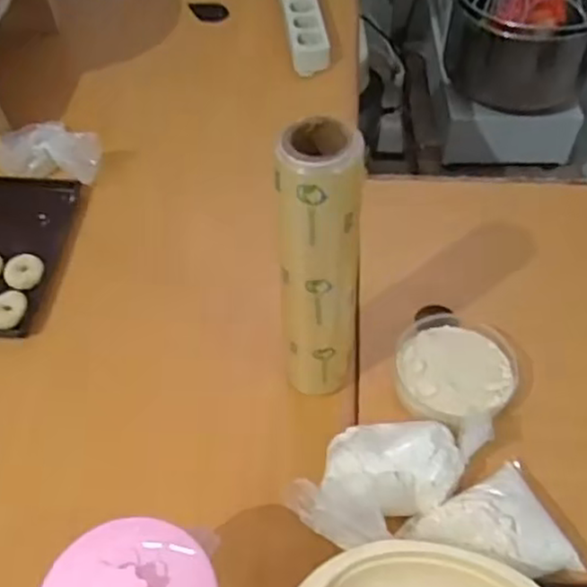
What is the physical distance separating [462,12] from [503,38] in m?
0.125

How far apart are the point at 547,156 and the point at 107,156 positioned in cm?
126.2

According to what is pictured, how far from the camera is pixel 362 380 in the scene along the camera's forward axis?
726mm

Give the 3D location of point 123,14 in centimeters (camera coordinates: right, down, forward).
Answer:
(-28.7, -46.9, 116.2)

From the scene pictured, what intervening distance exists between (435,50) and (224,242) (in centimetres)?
141.8

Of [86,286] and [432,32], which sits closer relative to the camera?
[86,286]

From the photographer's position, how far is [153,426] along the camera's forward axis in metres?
0.714

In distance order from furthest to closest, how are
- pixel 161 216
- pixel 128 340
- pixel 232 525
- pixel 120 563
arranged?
pixel 161 216
pixel 128 340
pixel 232 525
pixel 120 563

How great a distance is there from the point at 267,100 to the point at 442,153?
3.263 feet

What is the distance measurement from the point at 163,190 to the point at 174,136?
0.093 meters

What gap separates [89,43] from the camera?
1.114 metres

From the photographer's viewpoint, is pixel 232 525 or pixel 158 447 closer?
pixel 232 525

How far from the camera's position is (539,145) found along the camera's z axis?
5.836 ft

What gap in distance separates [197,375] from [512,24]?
4.019 feet

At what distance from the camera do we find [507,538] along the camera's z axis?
569mm

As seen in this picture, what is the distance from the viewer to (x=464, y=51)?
66.06 inches

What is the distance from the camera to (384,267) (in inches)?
32.71

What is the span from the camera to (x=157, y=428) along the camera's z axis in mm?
714

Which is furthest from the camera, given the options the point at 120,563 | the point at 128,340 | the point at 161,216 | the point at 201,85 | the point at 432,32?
the point at 432,32

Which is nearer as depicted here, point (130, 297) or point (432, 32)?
point (130, 297)

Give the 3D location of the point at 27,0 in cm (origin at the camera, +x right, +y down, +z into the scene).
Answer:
(-41.1, -45.2, 106.0)

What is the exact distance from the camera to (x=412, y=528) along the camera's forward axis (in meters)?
0.596

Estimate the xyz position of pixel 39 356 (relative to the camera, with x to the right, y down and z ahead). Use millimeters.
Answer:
(-287, 71, 765)
